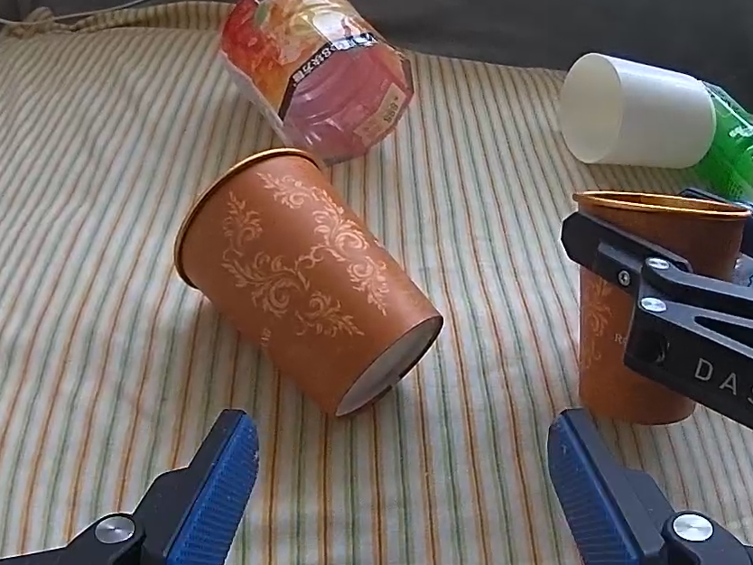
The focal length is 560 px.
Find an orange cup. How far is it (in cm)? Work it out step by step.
Position in the image: (271, 243)
Endpoints: (248, 339), (363, 224)
Span in pixels = √((363 - 248)² + (339 - 224)²) = 163 px
Real span ≈ 5.6 cm
Distance from the camera = focal length · real span / span in pixels = 560 · 5.6 / 163 = 19.2 cm
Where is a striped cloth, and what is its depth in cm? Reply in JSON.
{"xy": [5, 353], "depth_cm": 18.9}
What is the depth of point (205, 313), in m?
0.223
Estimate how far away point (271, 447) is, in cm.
19.3
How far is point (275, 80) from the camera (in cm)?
26.2
